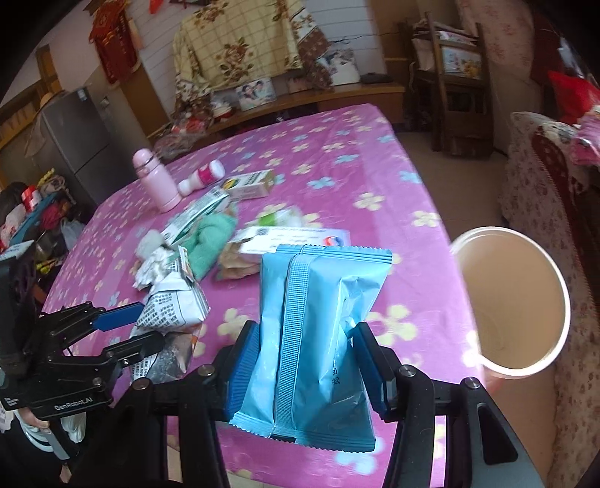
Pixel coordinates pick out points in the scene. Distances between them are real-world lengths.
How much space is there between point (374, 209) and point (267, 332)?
0.767 feet

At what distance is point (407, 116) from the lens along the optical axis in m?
1.306

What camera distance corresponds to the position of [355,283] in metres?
0.117

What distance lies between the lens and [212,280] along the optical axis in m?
0.285

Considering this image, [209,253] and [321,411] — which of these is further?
[209,253]

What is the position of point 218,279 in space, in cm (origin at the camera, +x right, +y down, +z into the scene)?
(-11.1, 1.9, 28.3)

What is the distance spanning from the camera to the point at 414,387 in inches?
2.51

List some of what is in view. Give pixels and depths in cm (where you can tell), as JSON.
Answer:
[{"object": "white round bin", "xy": [513, 304]}, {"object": "pink flask", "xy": [152, 180], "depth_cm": 41.2}, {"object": "carton", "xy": [251, 184], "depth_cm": 36.5}, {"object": "small bottle", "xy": [203, 176], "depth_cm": 45.4}, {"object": "sofa", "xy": [542, 188]}, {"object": "medicine box", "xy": [293, 240]}]

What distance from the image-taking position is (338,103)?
1.131 metres

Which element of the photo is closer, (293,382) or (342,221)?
(293,382)

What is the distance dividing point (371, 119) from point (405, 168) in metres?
0.292

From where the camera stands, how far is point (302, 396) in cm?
10.0

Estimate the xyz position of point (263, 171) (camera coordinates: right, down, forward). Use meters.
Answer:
(-0.072, -0.167, 0.386)

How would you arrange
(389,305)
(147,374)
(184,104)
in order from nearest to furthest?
(147,374), (389,305), (184,104)

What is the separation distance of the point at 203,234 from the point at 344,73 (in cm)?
159.2

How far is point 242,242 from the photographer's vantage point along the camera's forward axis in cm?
24.0

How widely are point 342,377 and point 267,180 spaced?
0.346 metres

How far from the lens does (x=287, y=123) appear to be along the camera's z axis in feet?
2.172
